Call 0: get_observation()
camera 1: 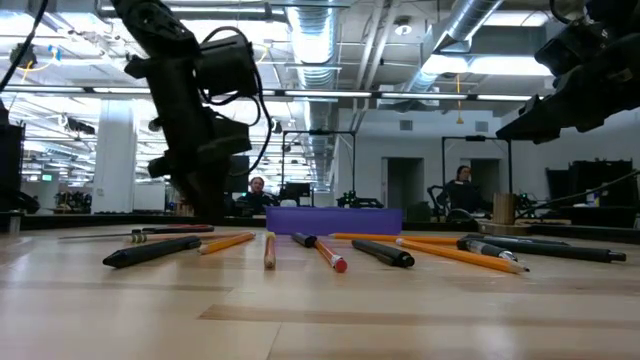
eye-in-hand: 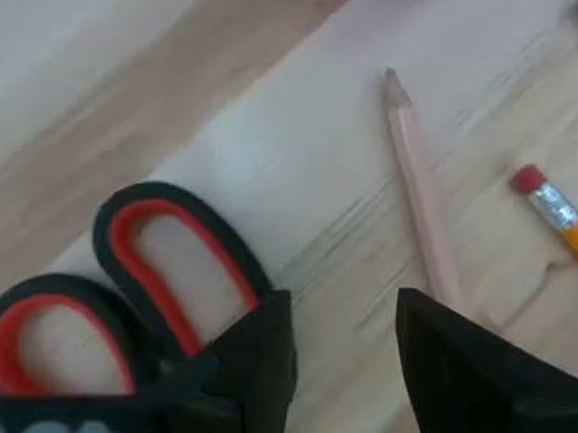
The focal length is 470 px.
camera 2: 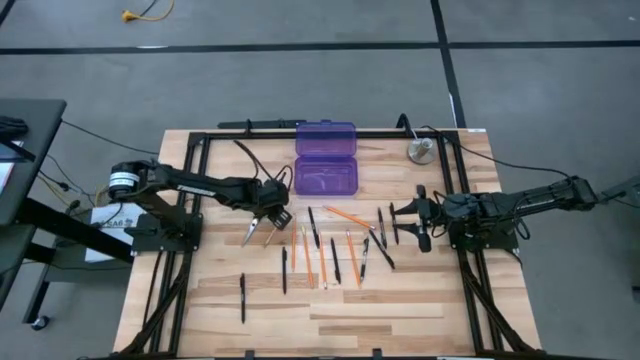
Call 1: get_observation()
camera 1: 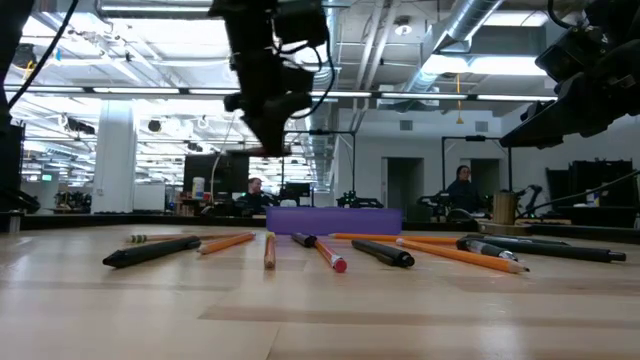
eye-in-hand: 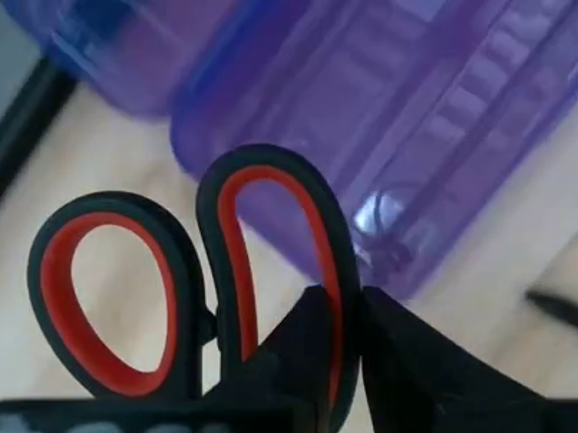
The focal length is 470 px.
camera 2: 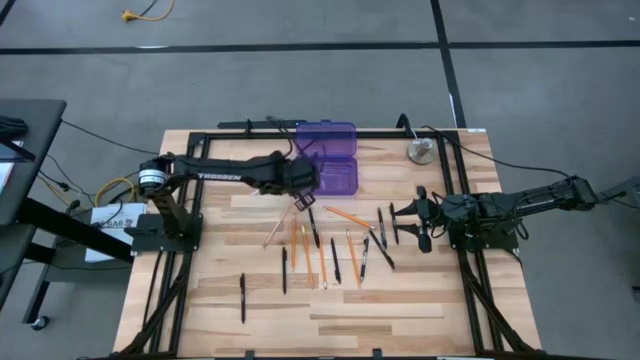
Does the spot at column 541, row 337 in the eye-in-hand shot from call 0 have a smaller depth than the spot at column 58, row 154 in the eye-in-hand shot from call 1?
yes

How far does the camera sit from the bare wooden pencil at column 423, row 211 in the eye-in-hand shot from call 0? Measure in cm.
13.0

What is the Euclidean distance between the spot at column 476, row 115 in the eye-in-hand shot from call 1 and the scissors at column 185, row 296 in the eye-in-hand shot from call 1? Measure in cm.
17.2

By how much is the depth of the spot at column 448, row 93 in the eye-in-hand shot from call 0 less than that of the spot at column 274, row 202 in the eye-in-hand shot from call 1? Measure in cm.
10.1

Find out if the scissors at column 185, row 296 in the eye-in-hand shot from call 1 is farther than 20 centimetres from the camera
no

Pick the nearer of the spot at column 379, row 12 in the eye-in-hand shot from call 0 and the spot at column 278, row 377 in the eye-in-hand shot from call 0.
spot at column 278, row 377 in the eye-in-hand shot from call 0

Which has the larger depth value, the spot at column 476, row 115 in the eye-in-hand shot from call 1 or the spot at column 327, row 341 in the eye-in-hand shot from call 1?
spot at column 476, row 115 in the eye-in-hand shot from call 1

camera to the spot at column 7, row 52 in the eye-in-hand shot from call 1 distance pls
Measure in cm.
30.2

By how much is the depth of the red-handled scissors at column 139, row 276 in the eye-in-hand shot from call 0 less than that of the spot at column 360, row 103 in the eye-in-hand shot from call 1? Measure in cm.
11.4

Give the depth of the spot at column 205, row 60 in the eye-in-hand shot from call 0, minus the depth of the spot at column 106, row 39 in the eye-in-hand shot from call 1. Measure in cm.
-14.7

